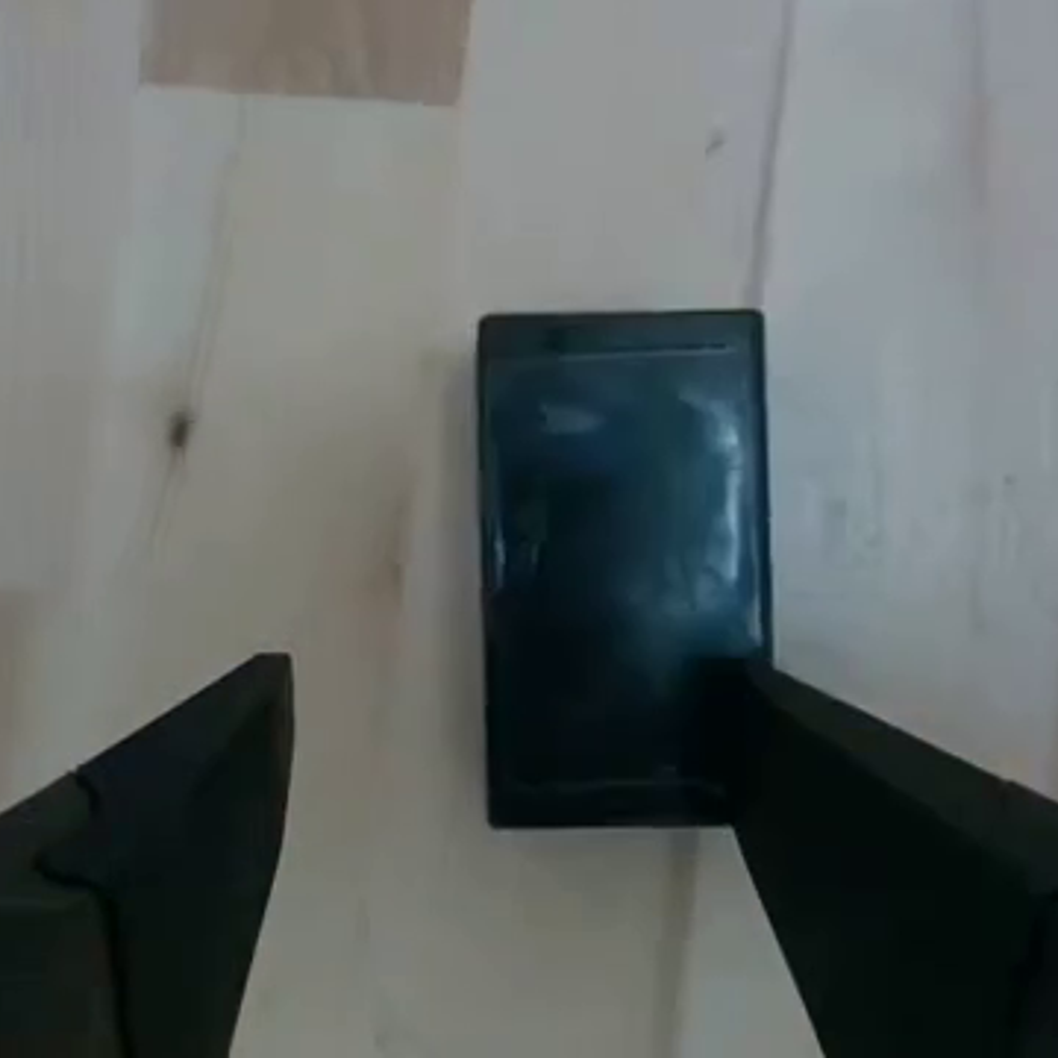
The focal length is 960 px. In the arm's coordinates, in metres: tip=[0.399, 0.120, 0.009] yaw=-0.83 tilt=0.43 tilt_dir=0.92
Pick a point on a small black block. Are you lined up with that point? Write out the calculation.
Small black block: pixel (621, 559)
Going straight down, the gripper lands at: (510, 695)
Gap right in the image ≈ 0.012 m
Gap up in the image ≈ 0.015 m
Image right, in the arm's axes = (cos(yaw), sin(yaw)) = (cos(-0.83), sin(-0.83)) = (0.675, -0.738)
Image up, in the arm's axes = (-sin(yaw), cos(yaw)) = (0.738, 0.675)
Move = gap right × image right + gap up × image up = 0.012 × (0.675, -0.738) + 0.015 × (0.738, 0.675) = (0.019, 0.001) m
Goal = tip + move = (0.399, 0.120) + (0.019, 0.001) = (0.418, 0.121) m
Distance to move = √(0.019² + 0.001²) = 0.019 m
Lined up (within 0.02 m)? 0.019 < 0.02, so yes
